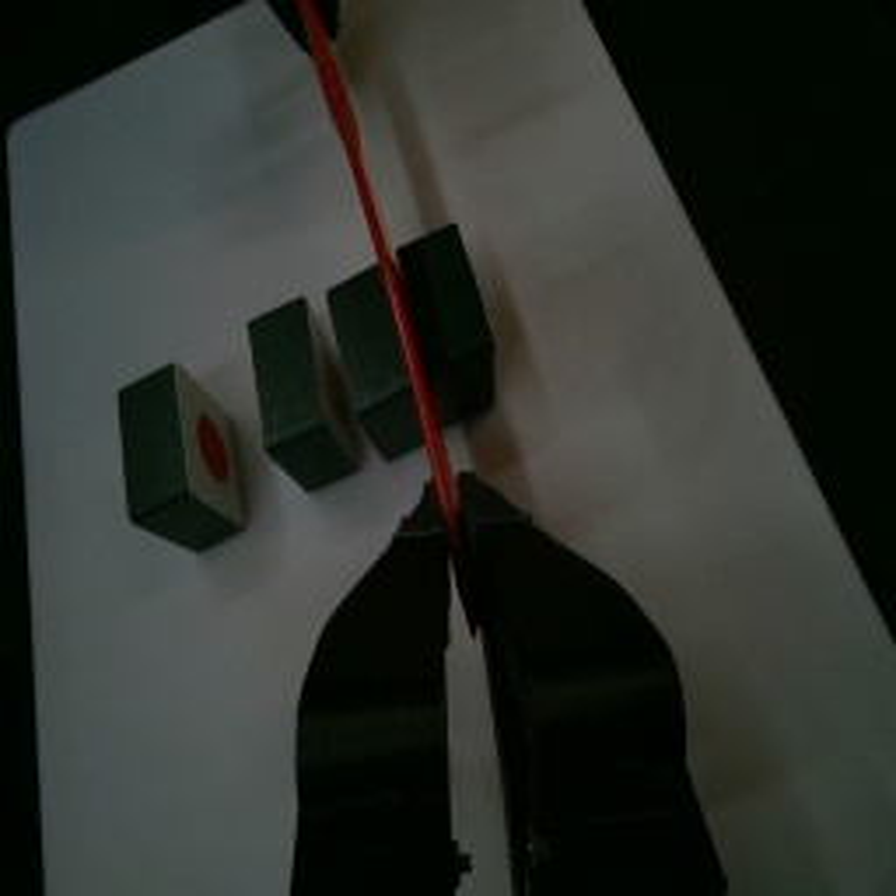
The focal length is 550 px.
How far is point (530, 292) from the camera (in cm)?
19.8
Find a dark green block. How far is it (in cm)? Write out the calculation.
Location: (183, 495)
Endpoints: (125, 464), (236, 450)
Size in the image = √((236 − 125)² + (464 − 450)²) = 112 px
True size ≈ 3.6 cm
Distance = focal length × true size / size in the image = 550 × 3.6 / 112 = 17.7 cm
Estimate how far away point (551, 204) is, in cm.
20.4
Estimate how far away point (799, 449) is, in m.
0.177
